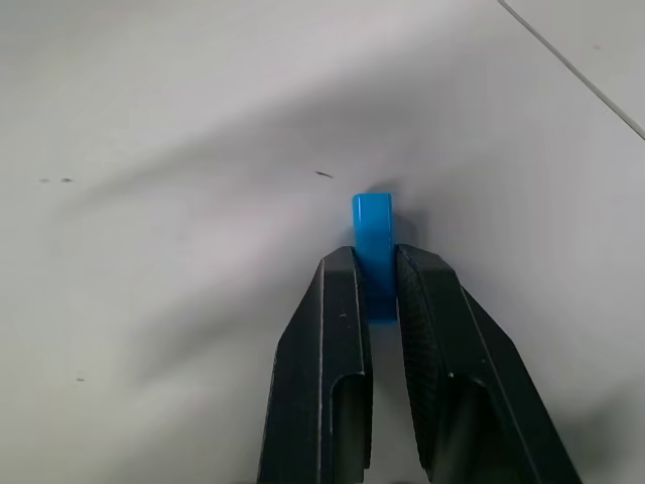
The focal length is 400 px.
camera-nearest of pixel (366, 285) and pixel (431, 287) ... Pixel (431, 287).
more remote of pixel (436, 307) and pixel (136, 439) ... Pixel (136, 439).
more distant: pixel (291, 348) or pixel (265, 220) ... Pixel (265, 220).
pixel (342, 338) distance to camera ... 6.4 cm.
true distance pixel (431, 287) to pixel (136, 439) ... 7.3 cm.
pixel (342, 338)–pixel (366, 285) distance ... 3.0 cm.
